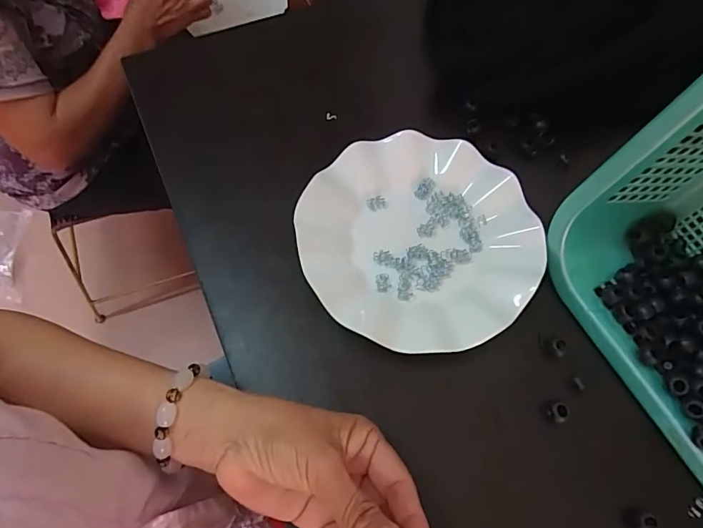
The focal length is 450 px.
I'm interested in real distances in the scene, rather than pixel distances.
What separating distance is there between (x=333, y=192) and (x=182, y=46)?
24.7 centimetres

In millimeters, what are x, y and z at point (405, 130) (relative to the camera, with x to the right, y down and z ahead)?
(46, -114, 385)

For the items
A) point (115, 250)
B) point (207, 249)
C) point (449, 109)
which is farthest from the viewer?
point (115, 250)

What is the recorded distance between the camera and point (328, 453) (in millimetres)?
239

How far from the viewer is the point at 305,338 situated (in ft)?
1.103

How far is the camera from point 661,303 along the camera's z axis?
0.333 meters

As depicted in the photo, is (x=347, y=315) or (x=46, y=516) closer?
(x=46, y=516)

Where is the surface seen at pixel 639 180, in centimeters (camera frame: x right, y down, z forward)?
(19.7, -5.7, 30.8)

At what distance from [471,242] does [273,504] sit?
9.31 inches

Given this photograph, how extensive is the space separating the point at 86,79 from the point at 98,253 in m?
0.806

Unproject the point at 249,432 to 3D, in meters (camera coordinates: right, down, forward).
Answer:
(-0.056, 0.093, 0.249)

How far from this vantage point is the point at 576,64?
37.6 cm

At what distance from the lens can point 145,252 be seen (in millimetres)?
1322

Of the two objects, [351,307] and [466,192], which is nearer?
[351,307]

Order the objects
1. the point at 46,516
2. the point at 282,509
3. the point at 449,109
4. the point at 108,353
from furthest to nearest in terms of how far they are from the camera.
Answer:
the point at 449,109 → the point at 108,353 → the point at 282,509 → the point at 46,516

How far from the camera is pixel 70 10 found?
0.633m

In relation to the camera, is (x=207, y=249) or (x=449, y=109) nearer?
(x=207, y=249)

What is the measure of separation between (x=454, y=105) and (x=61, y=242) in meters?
0.753

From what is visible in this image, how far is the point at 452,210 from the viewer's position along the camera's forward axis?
376 mm

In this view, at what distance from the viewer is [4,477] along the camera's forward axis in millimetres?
179

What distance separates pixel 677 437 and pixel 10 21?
77.4 centimetres

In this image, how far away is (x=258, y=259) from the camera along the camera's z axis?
0.369 meters

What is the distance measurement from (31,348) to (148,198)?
1.749 feet
